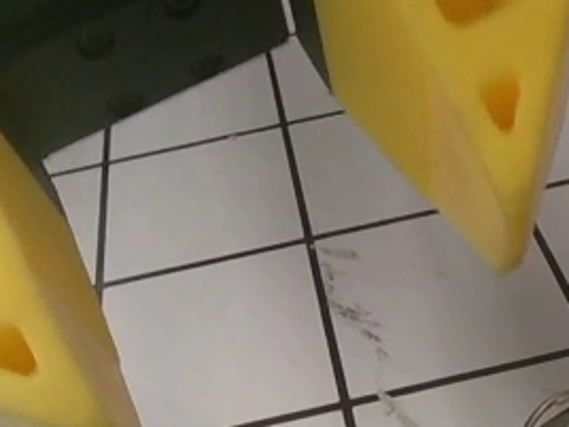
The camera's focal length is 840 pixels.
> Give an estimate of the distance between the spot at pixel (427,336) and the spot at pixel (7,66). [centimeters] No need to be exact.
23 centimetres.
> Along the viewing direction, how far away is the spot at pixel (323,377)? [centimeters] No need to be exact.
33 centimetres.
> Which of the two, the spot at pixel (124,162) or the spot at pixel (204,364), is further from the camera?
The spot at pixel (124,162).
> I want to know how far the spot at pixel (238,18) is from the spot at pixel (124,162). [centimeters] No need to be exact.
33 centimetres.
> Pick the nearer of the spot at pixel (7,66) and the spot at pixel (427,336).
The spot at pixel (7,66).
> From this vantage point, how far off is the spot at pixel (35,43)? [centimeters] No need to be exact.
14 centimetres.
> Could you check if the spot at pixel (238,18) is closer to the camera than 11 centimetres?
Nope.
